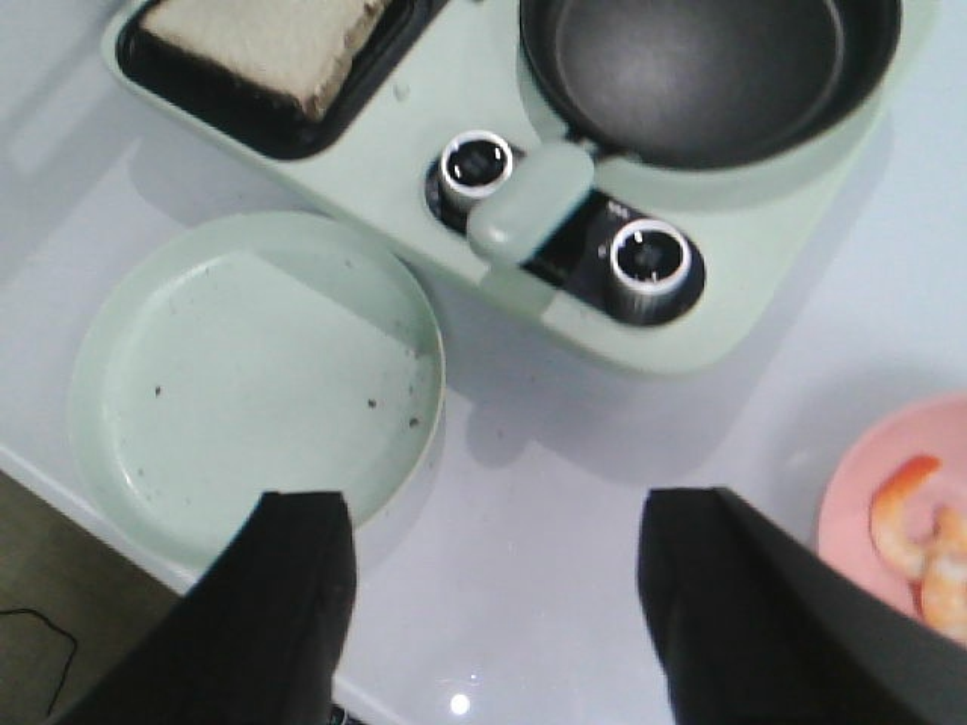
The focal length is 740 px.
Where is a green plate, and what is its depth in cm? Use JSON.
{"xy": [266, 355], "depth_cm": 38.4}
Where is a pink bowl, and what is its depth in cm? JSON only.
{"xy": [931, 426], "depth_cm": 30.9}
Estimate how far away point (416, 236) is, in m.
0.34
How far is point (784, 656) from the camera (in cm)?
7.9
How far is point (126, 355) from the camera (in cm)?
39.0
